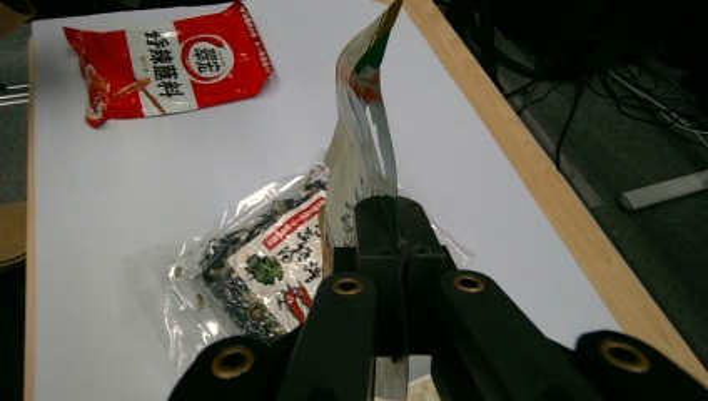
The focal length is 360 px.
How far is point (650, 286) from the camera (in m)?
1.16
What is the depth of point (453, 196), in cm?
41.2
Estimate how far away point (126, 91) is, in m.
0.40
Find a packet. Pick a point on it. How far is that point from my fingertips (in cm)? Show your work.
Where the fingertips would meet: pixel (382, 228), depth ≈ 11.2 cm
Packet: pixel (186, 65), depth ≈ 45.1 cm
Ahead = object depth - fingertip depth = 45.1 - 11.2 = 33.9 cm
Right of the fingertips ≈ -21.8 cm
Down from the fingertips ≈ -17.9 cm
Total distance = √(ahead² + right² + down²) = √(33.9² + (-21.8)² + (-17.9)²) = 44.1 cm
